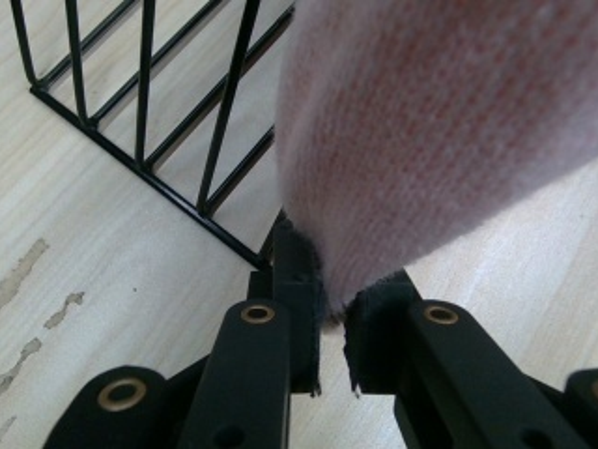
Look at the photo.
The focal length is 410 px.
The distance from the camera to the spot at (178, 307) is one hundred sixty-one millimetres.
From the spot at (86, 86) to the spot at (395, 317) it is one hundred seventy-six millimetres.
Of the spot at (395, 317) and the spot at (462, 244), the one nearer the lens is the spot at (395, 317).
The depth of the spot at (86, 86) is one hundred eighty-four millimetres.
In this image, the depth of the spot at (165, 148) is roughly one hundred seventy-six millimetres.
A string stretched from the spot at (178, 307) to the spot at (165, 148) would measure sixty-nine millimetres.
